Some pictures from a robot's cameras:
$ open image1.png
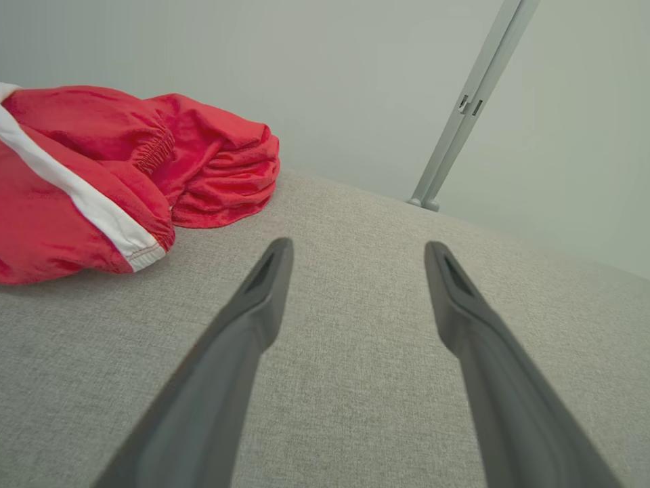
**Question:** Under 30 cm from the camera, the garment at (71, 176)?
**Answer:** yes

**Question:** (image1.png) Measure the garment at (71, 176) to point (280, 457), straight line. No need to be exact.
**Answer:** 20 cm

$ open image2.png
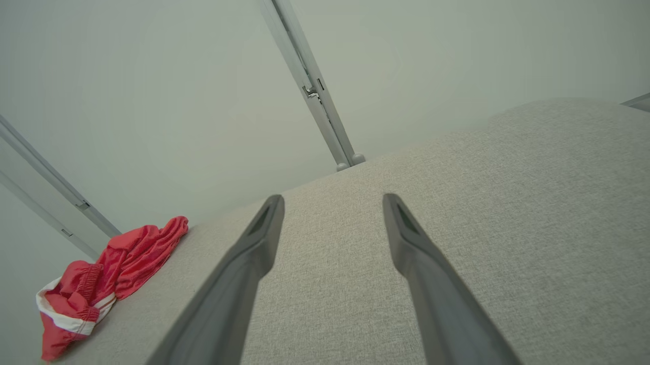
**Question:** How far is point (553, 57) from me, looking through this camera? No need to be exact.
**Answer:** 63 cm

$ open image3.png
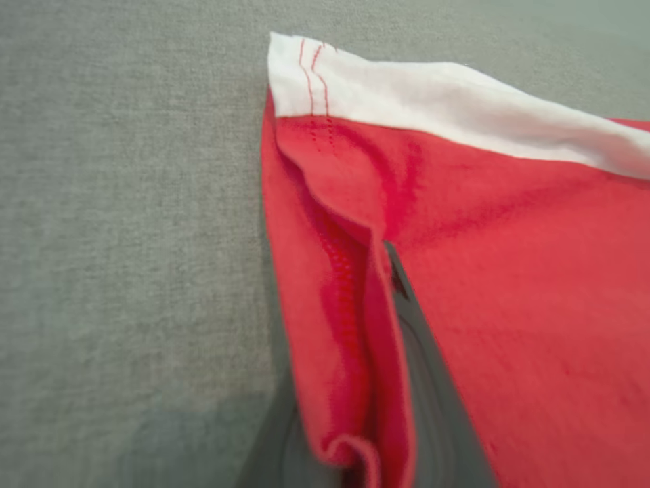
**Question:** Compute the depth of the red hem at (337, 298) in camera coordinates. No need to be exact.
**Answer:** 8 cm

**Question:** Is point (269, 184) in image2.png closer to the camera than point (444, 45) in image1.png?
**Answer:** no

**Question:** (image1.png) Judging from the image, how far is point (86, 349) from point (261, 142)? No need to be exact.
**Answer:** 22 cm

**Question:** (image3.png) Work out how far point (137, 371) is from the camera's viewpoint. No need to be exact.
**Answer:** 8 cm

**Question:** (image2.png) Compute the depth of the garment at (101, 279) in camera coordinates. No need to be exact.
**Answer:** 43 cm

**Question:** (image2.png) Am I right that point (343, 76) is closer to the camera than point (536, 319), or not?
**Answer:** no

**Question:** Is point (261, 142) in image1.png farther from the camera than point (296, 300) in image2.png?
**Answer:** yes

